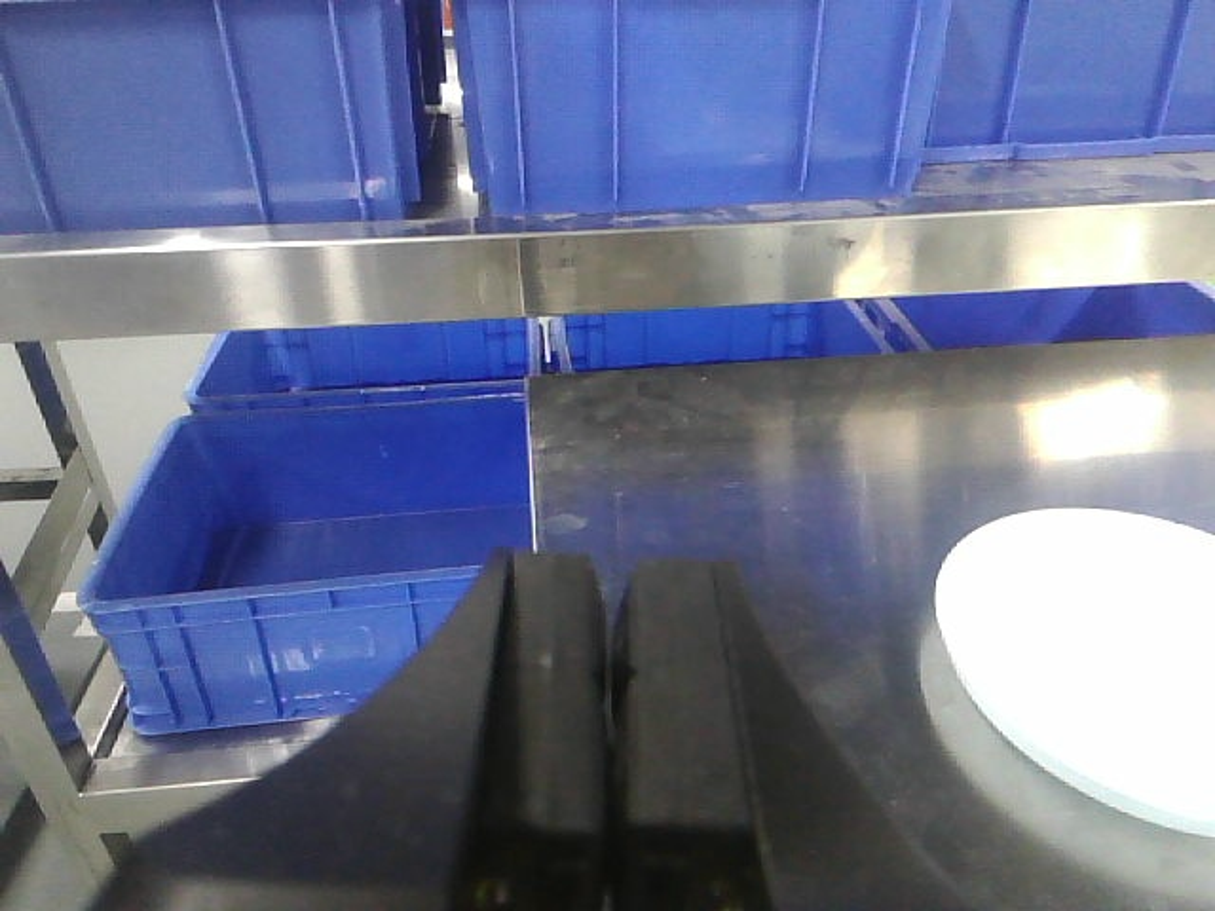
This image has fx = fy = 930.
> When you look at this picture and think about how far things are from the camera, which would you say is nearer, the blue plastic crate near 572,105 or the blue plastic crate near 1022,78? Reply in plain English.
That's the blue plastic crate near 572,105.
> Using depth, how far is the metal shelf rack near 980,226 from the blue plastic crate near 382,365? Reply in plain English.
Around 1023 millimeters.
